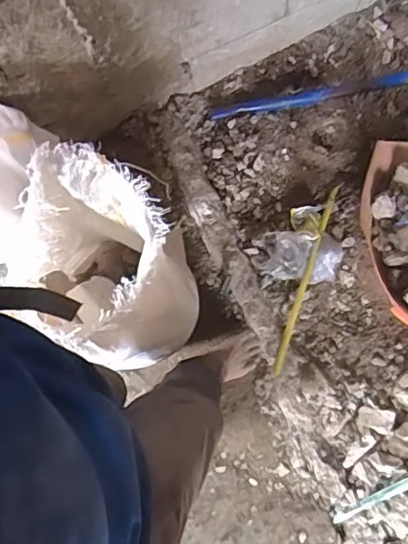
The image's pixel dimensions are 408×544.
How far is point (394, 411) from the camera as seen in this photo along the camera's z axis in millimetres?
1205

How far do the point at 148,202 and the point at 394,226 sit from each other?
0.601 meters

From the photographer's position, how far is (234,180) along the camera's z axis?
1313mm

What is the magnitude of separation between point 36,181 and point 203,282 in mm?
568

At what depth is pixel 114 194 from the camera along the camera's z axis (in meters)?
0.833

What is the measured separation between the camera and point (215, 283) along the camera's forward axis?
4.178 feet

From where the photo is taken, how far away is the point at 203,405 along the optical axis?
0.762 meters

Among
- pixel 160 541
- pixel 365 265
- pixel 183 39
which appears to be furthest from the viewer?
pixel 365 265

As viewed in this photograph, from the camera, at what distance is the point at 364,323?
49.29 inches

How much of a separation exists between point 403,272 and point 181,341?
517mm

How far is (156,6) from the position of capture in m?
0.960

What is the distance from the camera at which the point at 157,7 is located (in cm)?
96.4

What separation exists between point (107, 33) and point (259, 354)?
738 millimetres

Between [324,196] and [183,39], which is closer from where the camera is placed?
[183,39]

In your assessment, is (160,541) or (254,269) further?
(254,269)

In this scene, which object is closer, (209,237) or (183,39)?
(183,39)

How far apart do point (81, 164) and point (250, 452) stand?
760 mm

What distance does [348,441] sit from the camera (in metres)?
1.209

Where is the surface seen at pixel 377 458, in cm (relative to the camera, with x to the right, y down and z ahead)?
(39.3, 42.3, 119.2)

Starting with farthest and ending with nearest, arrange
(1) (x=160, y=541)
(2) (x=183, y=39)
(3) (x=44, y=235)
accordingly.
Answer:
(2) (x=183, y=39) → (3) (x=44, y=235) → (1) (x=160, y=541)

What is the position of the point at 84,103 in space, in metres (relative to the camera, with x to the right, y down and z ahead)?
(-0.253, -0.358, 1.152)

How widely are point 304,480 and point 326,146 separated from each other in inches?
30.99

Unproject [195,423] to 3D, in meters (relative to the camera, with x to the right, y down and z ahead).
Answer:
(-0.010, 0.201, 0.715)
